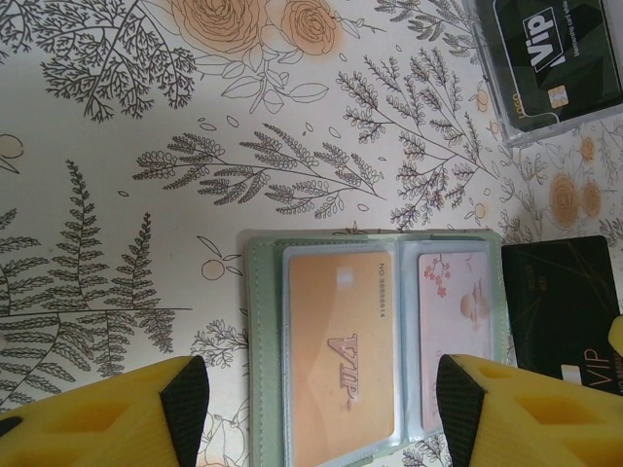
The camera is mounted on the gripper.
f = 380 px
Looking at the pale pink card at (453, 336) and the orange card at (341, 355), the camera sits closer to the orange card.
Out of the dark grey card at (560, 297) and the point at (16, 190), closest to the camera is the point at (16, 190).
The depth at the point at (591, 393) is seven centimetres.
